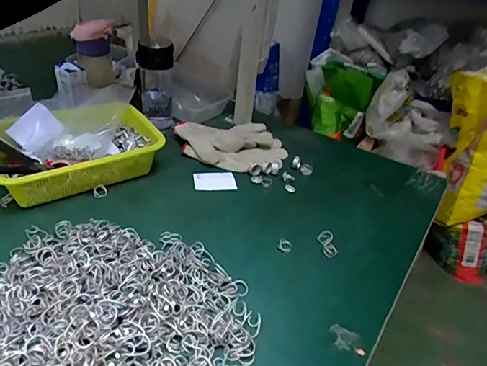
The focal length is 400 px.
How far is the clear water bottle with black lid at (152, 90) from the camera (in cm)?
84.0
